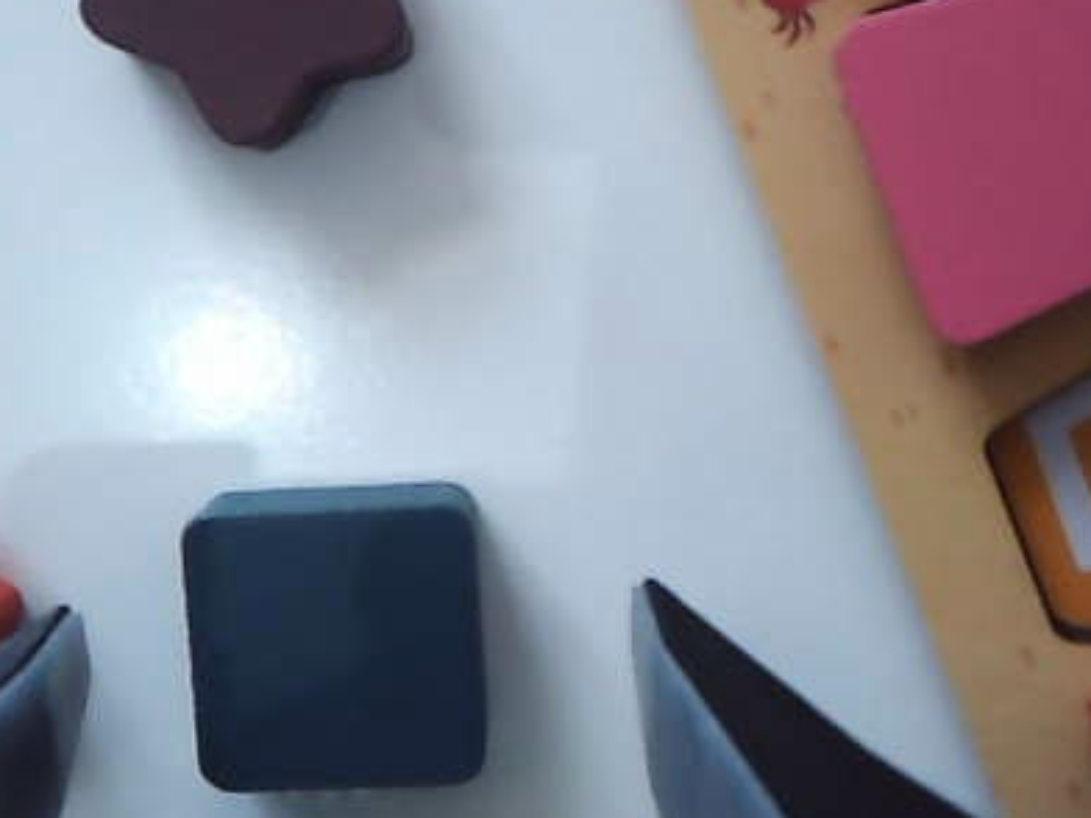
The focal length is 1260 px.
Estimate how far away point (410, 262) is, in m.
0.143
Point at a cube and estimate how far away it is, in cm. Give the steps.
Pixel: (332, 596)
Opposite edges: (325, 487), (343, 789)
Size in the image = √((343 − 325)² + (789 − 487)²) = 303 px
Actual size ≈ 3.4 cm
Depth = focal length × actual size / size in the image = 1260 × 3.4 / 303 = 14.1 cm
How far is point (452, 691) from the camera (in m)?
0.140
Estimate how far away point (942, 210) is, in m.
0.120
